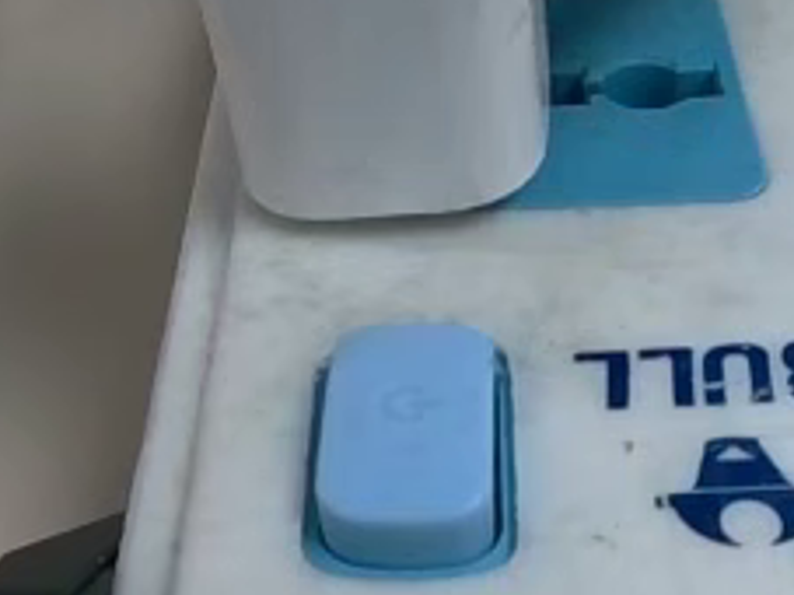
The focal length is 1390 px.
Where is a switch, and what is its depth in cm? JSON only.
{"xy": [410, 393], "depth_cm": 8.9}
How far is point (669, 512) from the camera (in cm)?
8.4
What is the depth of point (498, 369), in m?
0.090
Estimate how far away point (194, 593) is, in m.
0.082
